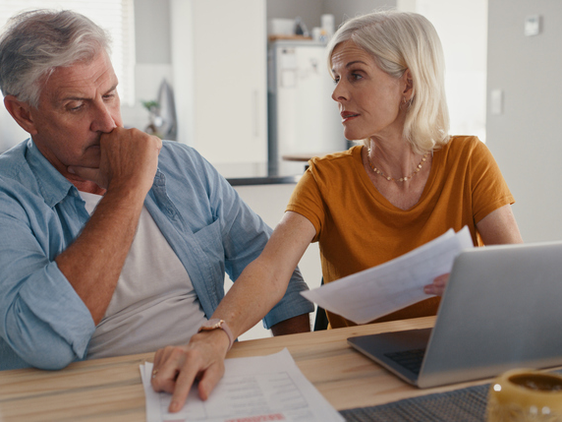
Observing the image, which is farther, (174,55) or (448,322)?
(174,55)

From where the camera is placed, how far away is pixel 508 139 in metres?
3.27

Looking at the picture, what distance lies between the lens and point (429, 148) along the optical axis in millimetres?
1340

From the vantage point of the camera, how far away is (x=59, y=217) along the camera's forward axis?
1164 millimetres

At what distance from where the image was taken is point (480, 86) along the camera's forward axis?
6.53 m

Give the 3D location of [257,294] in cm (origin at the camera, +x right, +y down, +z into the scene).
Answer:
(-4, 15, 103)

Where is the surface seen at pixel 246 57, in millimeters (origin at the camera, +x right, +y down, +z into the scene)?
(-280, -1238, 4722)

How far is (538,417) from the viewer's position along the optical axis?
470mm

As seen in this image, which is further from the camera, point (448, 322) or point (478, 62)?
point (478, 62)

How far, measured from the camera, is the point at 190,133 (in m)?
4.81

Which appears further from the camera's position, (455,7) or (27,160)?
(455,7)

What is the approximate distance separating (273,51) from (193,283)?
4028 millimetres

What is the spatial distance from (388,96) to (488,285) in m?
0.76

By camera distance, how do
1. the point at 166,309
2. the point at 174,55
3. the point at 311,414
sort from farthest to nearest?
the point at 174,55 > the point at 166,309 > the point at 311,414

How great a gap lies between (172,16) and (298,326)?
15.0 feet

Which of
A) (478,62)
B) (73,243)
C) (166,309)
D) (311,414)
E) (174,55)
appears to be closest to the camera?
(311,414)

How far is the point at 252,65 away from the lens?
4.75 m

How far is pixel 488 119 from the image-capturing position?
3404 mm

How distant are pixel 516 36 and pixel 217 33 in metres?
2.35

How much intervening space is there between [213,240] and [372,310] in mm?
558

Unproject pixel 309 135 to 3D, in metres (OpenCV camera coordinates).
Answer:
(0.25, -0.66, 5.08)

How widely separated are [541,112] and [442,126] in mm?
1932

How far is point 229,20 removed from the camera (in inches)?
183
